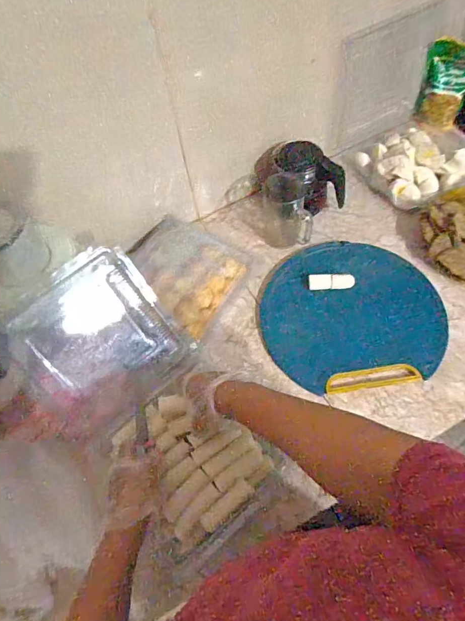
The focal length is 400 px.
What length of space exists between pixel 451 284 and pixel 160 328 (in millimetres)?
520

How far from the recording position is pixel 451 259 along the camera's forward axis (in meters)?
0.728

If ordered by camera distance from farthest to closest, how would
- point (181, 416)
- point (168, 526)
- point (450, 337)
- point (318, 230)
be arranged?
point (318, 230), point (450, 337), point (181, 416), point (168, 526)

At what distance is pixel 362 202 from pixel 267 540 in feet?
2.218

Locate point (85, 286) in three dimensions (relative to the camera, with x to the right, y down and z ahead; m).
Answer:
(-0.224, -0.036, 0.606)

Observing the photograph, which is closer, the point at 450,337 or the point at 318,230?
the point at 450,337

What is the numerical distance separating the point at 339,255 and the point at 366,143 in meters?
0.394

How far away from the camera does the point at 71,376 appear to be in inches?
24.01

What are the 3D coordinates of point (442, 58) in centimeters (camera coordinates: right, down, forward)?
(44.4, -53.3, 84.6)

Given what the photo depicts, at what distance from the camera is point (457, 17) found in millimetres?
816

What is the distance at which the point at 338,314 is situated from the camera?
718mm

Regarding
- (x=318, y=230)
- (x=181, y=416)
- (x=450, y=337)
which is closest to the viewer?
(x=181, y=416)

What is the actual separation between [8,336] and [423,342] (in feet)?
2.209

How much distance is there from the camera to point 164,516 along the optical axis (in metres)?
0.544

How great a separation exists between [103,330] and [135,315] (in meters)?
0.054

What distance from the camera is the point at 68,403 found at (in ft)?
2.068

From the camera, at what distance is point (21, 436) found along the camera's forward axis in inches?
24.30

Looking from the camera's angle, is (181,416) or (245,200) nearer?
(181,416)

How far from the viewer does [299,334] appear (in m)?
0.718

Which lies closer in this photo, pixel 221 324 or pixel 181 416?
pixel 181 416

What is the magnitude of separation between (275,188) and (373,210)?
0.220 metres

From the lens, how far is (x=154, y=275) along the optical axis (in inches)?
29.57

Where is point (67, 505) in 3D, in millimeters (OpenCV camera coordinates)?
(-239, 283, 588)
